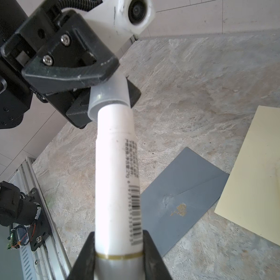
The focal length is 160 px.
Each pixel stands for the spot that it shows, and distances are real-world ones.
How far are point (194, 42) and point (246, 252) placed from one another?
547 mm

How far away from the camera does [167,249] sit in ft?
0.93

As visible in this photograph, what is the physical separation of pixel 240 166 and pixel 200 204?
95 millimetres

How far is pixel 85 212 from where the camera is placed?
386mm

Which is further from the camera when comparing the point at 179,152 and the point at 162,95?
the point at 162,95

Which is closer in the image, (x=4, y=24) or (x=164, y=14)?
(x=4, y=24)

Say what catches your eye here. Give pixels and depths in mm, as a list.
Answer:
- white glue stick (114, 174): 80 mm
- grey envelope (180, 193): 325 mm

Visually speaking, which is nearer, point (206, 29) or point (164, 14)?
point (206, 29)

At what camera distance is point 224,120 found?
379 mm

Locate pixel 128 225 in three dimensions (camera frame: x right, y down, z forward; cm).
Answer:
(-0.6, 3.8, 7.2)

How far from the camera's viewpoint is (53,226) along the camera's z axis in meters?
0.40

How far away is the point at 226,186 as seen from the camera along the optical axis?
0.998 ft

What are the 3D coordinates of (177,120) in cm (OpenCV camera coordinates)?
(9.1, -4.2, 42.8)

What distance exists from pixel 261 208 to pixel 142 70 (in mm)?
519

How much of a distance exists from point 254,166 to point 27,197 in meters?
0.62

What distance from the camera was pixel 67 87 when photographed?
0.11m

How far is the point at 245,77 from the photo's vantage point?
0.42 metres

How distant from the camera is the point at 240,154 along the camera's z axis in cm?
32.6
